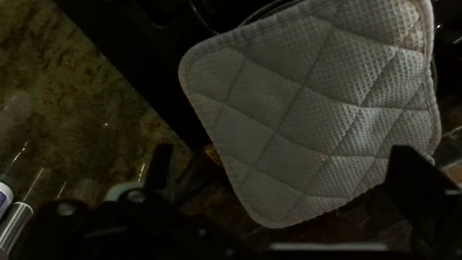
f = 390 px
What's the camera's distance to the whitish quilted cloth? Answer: Estimated at 30.7 cm.
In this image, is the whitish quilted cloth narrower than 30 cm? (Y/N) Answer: Y
